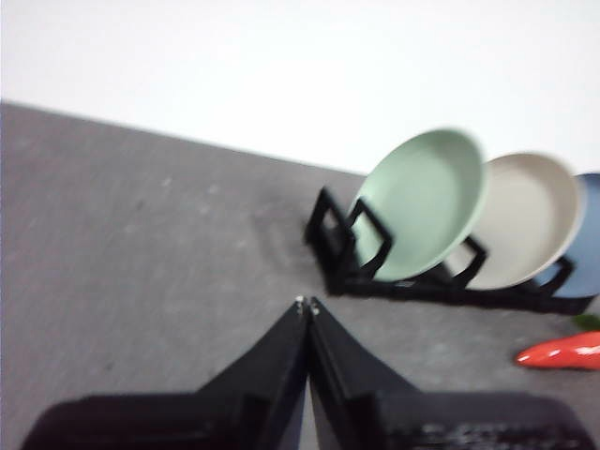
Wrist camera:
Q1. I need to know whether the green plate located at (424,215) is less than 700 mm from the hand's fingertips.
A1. yes

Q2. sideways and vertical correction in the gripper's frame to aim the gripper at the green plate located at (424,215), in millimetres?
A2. right by 142 mm and down by 97 mm

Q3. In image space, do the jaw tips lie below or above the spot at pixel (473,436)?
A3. above

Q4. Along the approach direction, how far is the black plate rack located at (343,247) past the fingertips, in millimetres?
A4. 306 mm

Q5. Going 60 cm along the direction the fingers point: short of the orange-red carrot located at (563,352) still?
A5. no

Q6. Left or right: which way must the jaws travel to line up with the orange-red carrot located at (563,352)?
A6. right

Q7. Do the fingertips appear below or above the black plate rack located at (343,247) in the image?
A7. below

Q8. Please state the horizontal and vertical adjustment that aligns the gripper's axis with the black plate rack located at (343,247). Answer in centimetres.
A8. right by 3.9 cm and down by 11.0 cm

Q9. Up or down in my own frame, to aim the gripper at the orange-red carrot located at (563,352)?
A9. down

